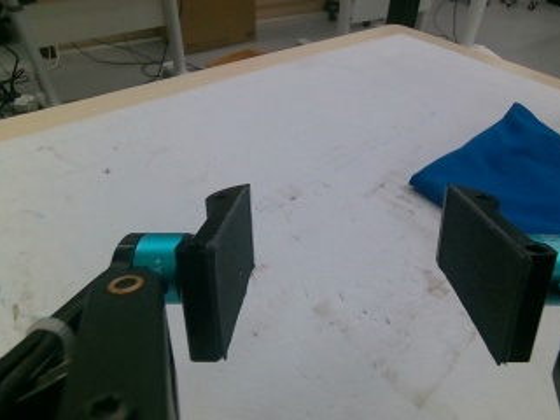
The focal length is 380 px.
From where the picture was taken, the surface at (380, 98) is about 43 cm away.
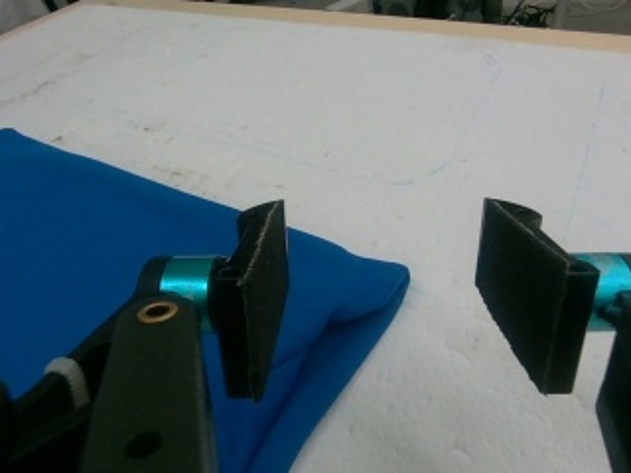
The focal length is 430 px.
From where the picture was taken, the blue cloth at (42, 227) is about 27 cm away.
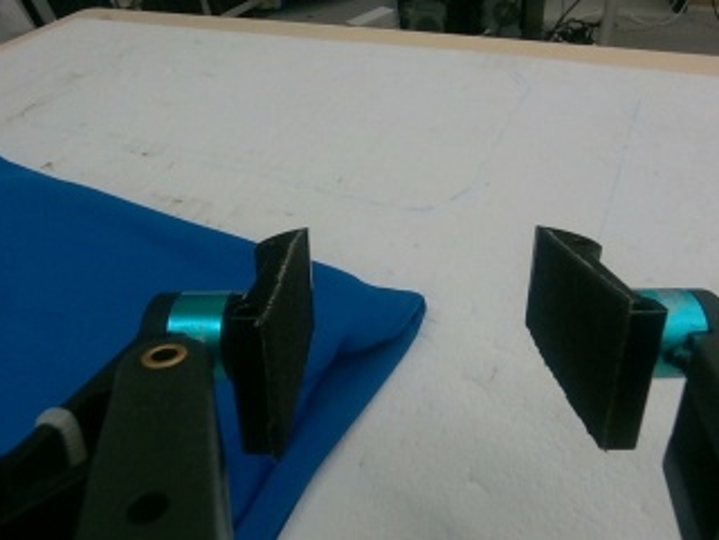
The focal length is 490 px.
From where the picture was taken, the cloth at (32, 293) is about 26 cm away.
